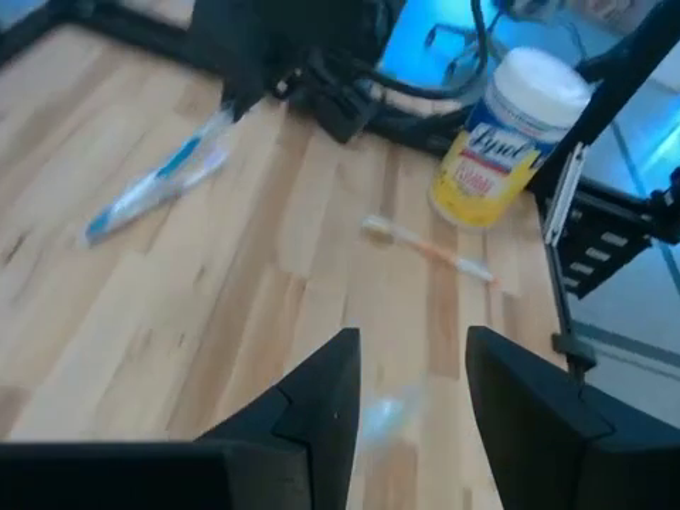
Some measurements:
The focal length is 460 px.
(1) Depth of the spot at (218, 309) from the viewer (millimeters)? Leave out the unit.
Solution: 441
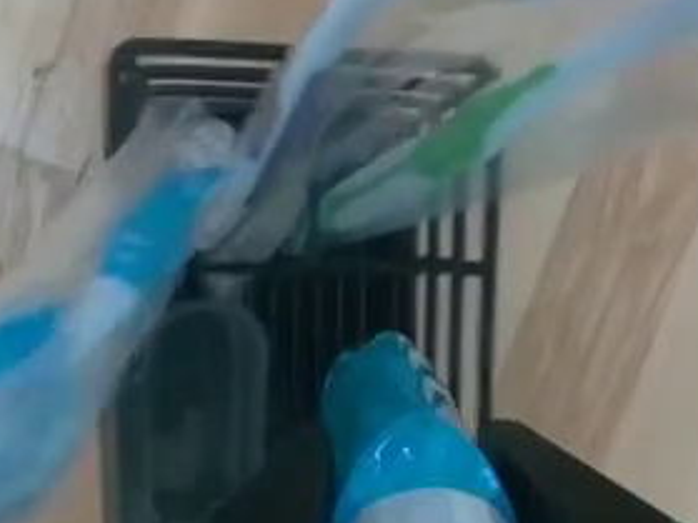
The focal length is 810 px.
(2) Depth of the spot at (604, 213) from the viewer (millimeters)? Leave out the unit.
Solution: 268
